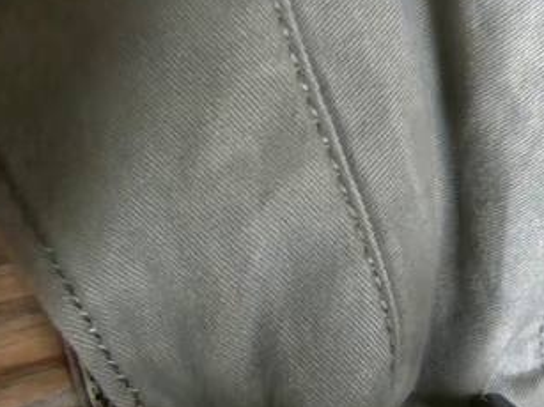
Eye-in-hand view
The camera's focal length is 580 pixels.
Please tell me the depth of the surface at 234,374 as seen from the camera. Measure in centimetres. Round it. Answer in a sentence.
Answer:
The camera is separated from the surface at 234,374 by 8 centimetres.
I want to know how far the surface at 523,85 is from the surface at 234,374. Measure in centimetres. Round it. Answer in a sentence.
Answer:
The vector from the surface at 523,85 to the surface at 234,374 has a length of 6 centimetres.
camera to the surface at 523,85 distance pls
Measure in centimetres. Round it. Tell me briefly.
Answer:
The depth of the surface at 523,85 is 8 centimetres.
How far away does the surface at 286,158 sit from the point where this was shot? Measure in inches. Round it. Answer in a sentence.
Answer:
The surface at 286,158 appears at a camera distance of 3 inches.
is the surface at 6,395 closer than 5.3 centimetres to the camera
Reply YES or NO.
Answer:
NO
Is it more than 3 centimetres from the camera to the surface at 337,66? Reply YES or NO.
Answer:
YES
